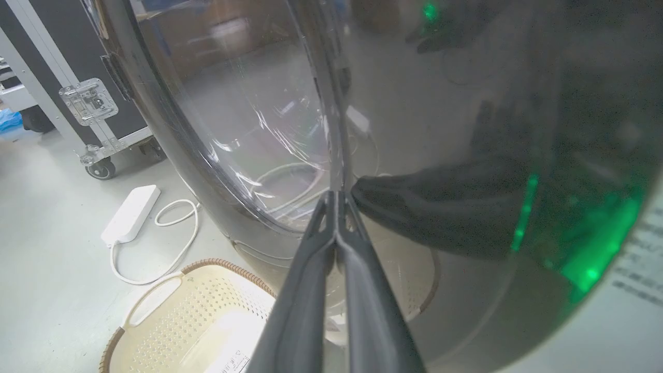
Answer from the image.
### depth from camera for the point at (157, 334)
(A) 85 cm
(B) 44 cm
(B)

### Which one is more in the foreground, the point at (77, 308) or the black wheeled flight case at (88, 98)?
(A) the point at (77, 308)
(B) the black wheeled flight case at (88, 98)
(A)

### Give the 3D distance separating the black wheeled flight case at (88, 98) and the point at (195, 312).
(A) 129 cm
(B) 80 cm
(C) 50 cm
(B)

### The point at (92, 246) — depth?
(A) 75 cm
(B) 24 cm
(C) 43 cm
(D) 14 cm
(A)

